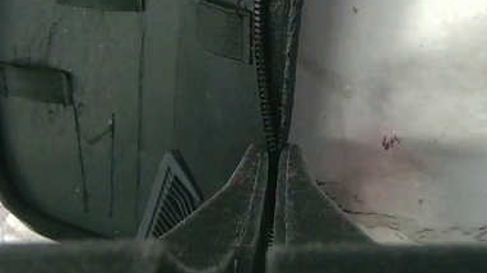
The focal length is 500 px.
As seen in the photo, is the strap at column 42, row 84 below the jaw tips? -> No.
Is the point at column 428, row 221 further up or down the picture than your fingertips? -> In the picture, the point at column 428, row 221 appears further down.
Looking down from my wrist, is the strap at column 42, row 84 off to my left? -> Yes
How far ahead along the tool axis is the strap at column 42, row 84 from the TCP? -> 0.069 m ahead.
